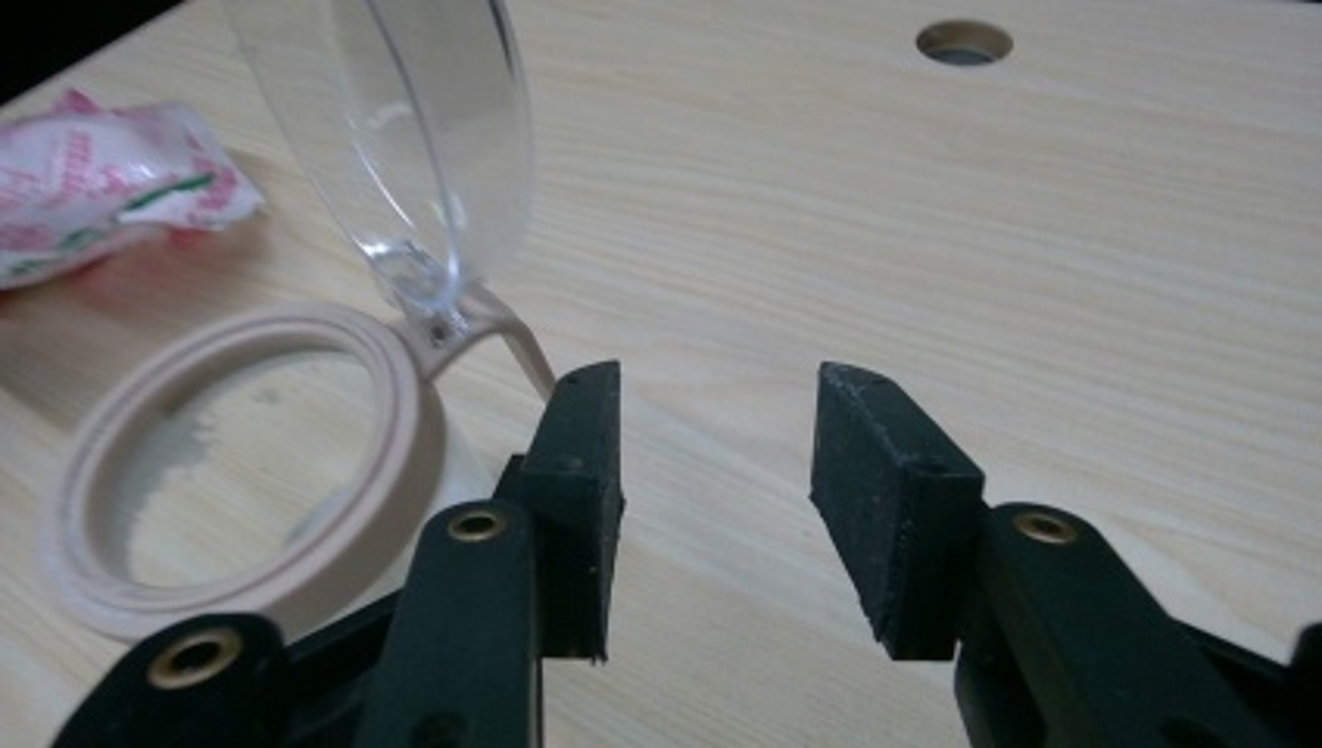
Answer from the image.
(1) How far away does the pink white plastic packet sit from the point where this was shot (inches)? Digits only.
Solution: 12.0
